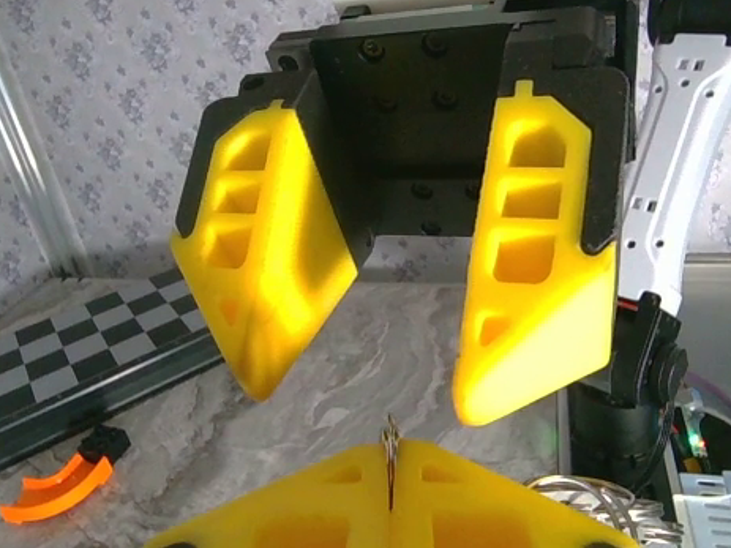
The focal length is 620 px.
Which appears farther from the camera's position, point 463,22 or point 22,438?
point 22,438

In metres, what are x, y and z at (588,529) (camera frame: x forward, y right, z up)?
(0.067, 0.024, -0.027)

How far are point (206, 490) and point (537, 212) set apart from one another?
0.485 m

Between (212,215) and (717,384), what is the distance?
1.809ft

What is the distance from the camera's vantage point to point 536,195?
11.6cm

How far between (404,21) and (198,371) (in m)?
0.575

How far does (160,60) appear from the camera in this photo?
0.780m

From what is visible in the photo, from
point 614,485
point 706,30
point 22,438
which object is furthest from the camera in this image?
point 22,438

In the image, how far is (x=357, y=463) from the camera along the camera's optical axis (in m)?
0.084

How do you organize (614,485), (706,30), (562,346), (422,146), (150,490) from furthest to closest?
1. (150,490)
2. (614,485)
3. (706,30)
4. (422,146)
5. (562,346)

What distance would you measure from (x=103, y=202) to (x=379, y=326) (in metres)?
0.488

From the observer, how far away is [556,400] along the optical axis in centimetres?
55.6

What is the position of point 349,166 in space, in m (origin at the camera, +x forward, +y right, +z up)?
(0.174, -0.004, 0.030)

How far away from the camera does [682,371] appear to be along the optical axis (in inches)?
16.74

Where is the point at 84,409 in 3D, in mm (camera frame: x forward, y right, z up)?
(611, -273, -132)

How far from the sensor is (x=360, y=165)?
17.6 cm

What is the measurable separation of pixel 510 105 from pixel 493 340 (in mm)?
48

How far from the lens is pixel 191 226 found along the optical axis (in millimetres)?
138

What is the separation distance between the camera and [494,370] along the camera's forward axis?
106 millimetres

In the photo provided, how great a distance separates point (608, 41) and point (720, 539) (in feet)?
1.378

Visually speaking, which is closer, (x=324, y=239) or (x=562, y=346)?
(x=562, y=346)

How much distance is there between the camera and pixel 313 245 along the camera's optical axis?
152 millimetres

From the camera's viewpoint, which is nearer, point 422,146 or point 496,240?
point 496,240
